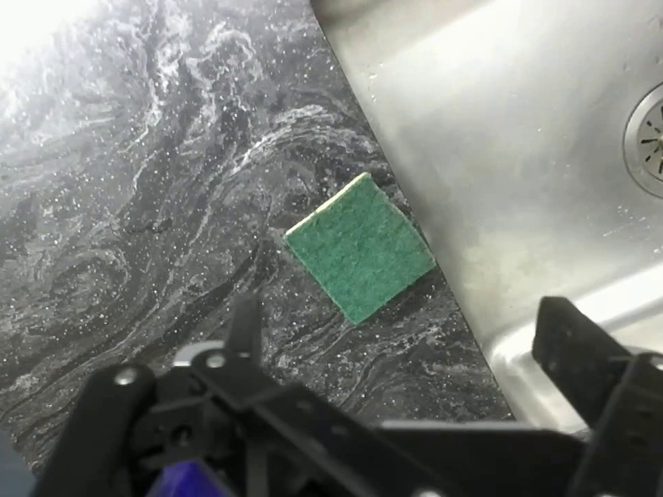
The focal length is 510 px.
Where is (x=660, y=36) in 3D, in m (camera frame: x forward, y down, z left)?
(0.460, -0.186, -0.288)

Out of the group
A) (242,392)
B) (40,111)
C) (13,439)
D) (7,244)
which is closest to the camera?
(242,392)

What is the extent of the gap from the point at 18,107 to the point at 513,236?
0.428m

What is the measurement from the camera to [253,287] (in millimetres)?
362

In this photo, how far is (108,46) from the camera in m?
0.318

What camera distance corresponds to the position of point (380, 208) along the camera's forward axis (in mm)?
333

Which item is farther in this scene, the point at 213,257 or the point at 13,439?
the point at 13,439

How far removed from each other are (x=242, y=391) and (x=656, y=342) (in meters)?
0.506

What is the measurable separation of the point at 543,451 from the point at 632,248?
0.480 m

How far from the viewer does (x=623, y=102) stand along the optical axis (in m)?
0.475

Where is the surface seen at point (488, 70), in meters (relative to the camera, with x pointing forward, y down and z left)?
(0.459, -0.158, -0.139)

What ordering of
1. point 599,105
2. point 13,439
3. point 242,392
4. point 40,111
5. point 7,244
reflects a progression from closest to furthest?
1. point 242,392
2. point 40,111
3. point 7,244
4. point 13,439
5. point 599,105

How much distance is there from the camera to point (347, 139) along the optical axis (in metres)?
0.334

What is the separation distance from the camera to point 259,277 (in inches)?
14.17

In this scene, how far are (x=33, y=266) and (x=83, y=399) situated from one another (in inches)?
12.02

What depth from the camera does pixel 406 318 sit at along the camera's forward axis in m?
0.367

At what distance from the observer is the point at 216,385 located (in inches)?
4.14

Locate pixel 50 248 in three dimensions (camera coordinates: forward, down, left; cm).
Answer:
(35.1, 0.0, 20.0)

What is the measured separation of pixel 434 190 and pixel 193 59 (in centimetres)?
25.9

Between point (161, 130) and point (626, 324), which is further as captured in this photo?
point (626, 324)

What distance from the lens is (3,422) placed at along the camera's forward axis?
1.258ft

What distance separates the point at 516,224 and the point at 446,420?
211mm

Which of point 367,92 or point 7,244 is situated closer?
point 7,244
